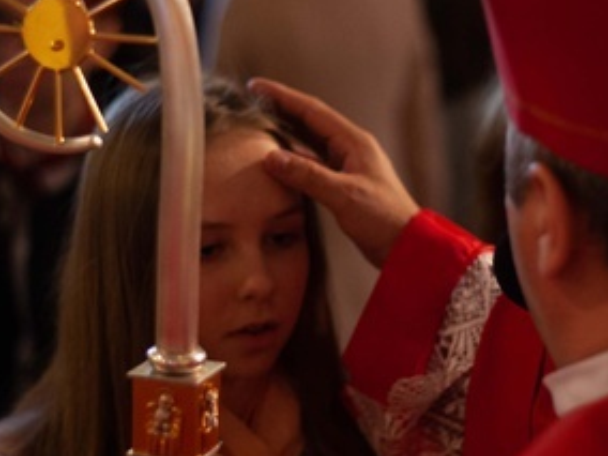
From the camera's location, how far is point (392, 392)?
197cm

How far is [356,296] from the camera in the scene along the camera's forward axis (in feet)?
13.1

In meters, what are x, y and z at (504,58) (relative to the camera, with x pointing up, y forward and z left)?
(0.13, 1.46, -0.16)

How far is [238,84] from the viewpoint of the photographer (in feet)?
6.75

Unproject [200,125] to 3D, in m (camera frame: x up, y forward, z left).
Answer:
(0.08, 1.42, 0.08)

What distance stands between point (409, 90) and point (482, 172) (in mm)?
1533

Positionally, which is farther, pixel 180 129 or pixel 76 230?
pixel 76 230

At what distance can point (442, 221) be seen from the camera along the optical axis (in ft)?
6.68

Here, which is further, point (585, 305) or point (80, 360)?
point (80, 360)

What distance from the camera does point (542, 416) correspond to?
6.06ft

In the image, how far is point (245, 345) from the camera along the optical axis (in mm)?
1922

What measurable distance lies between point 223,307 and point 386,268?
19 centimetres

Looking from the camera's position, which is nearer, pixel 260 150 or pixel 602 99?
pixel 602 99

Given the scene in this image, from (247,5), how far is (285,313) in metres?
2.52

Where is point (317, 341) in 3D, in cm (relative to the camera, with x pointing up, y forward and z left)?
(-13, 210, -2)

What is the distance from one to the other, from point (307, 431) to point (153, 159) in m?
0.36

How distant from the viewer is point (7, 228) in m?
3.19

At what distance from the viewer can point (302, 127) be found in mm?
2033

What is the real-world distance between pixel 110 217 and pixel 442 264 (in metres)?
0.36

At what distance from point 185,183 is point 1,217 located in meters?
1.86

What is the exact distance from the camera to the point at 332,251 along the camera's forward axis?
393cm
